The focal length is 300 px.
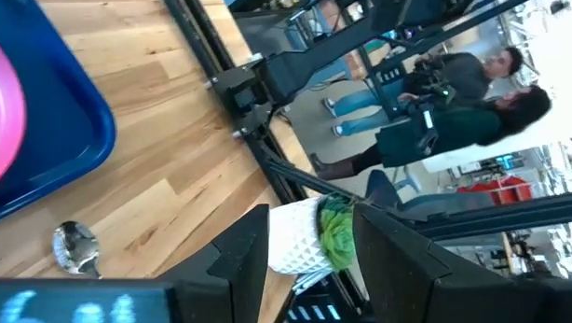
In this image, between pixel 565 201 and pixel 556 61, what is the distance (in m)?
4.220

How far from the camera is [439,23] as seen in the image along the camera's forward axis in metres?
0.464

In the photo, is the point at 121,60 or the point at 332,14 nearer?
the point at 121,60

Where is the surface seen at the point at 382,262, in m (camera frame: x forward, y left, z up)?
(0.081, -0.026, -0.027)

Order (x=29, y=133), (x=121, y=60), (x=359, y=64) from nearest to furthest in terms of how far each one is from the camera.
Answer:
(x=29, y=133), (x=121, y=60), (x=359, y=64)

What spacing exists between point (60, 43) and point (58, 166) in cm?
15.0

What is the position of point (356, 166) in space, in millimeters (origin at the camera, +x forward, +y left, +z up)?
(2184, -510, -38)

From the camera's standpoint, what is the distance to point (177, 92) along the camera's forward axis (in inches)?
20.28

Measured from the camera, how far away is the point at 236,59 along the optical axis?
664 millimetres

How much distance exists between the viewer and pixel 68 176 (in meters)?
0.327

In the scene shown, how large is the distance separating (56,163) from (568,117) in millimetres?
4718

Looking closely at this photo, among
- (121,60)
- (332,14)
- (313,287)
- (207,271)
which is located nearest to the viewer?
(207,271)

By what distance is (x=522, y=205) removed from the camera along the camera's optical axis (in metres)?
0.467

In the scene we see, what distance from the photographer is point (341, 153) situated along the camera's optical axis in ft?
8.563

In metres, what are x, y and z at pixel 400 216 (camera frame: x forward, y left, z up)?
(0.563, -0.215, -0.103)

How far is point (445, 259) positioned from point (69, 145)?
0.413m

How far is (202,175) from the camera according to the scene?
50.6cm

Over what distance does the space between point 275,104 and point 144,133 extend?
0.230m

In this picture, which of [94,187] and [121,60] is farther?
[121,60]

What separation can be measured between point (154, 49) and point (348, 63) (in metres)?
1.281

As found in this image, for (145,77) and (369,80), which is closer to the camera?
(145,77)

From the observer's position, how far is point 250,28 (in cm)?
215.0

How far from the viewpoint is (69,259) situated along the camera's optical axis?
1.047 feet
